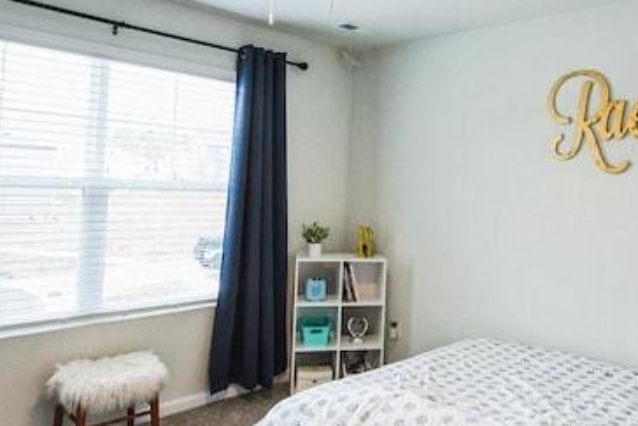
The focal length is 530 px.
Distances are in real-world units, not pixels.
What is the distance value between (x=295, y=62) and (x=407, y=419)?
2.73 meters

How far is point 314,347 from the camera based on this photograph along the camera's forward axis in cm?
359

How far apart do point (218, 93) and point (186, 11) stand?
1.72 feet

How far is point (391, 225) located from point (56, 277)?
208 cm

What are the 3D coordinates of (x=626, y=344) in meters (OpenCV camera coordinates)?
(1.64, 0.70, 2.60)

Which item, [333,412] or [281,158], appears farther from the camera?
[281,158]

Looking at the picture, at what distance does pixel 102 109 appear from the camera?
10.3 feet

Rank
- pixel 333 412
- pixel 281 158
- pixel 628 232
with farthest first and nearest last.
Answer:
1. pixel 281 158
2. pixel 628 232
3. pixel 333 412

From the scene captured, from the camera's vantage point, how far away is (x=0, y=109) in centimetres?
284

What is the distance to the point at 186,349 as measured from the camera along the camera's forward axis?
3508 millimetres

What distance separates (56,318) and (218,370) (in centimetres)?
99

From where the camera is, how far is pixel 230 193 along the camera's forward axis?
349 centimetres

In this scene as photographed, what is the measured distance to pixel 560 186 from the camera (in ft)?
9.47

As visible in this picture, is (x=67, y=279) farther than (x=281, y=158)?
No

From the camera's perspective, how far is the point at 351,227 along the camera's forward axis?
13.8 feet

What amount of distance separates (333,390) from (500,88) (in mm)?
2081

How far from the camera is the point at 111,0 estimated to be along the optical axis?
310 centimetres

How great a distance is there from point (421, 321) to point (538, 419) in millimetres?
1715

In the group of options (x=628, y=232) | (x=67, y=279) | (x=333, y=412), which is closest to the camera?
(x=333, y=412)

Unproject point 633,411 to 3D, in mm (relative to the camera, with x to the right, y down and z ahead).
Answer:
(1289, 813, 2015)

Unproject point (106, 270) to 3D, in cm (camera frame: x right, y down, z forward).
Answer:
(-116, 31, 321)

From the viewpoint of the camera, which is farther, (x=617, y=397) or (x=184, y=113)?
(x=184, y=113)

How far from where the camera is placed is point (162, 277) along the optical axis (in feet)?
11.2
